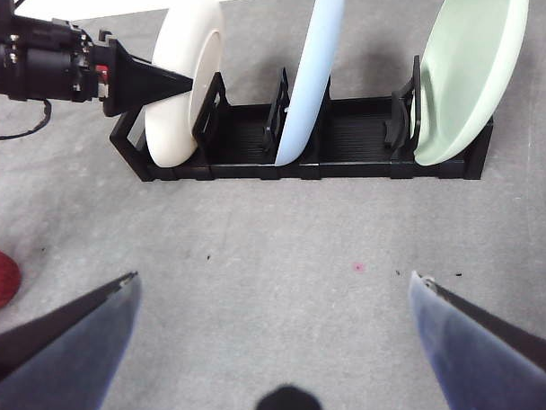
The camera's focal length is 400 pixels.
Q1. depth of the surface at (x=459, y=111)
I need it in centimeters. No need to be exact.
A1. 35

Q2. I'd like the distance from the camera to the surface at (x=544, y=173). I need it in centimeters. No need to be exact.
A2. 40

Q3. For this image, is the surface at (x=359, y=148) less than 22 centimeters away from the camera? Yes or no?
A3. no

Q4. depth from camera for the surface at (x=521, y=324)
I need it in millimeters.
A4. 327

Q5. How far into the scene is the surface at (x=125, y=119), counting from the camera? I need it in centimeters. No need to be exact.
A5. 48

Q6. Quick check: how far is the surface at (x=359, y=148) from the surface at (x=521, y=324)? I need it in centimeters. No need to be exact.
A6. 24

